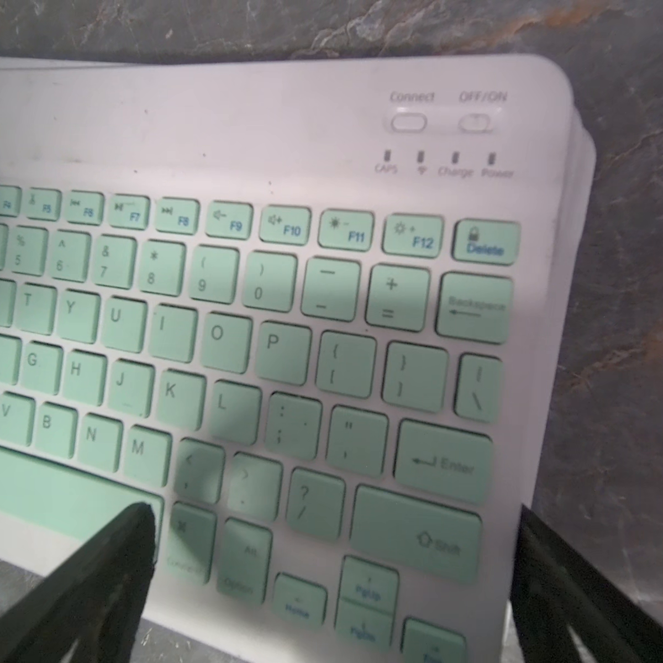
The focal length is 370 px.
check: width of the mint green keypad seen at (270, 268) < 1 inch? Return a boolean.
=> true
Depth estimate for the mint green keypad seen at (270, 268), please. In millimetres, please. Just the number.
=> 101
